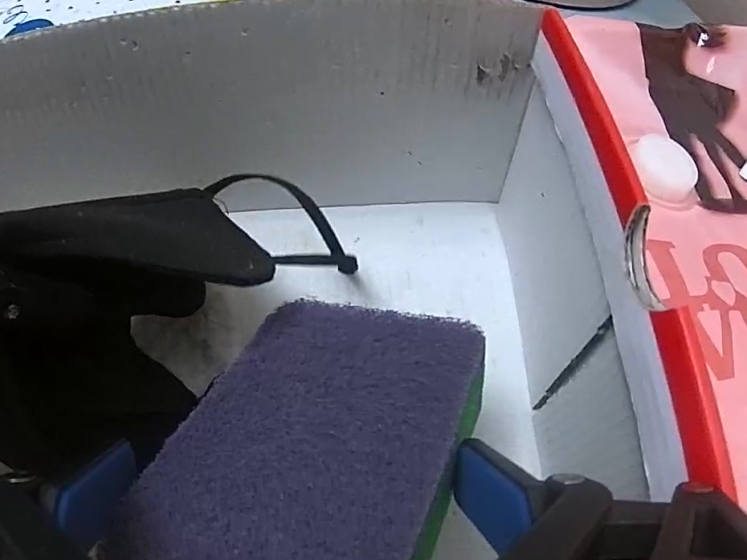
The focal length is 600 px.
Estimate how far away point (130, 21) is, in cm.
17.2
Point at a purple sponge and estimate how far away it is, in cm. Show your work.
Position in the image: (302, 487)
Edges: (165, 444), (446, 481)
Apparent span = √((446 - 165)² + (481 - 444)²) = 283 px
True span ≈ 6.4 cm
Distance = focal length × true span / apparent span = 600 × 6.4 / 283 = 13.6 cm
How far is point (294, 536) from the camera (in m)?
0.12
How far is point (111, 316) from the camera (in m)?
0.17
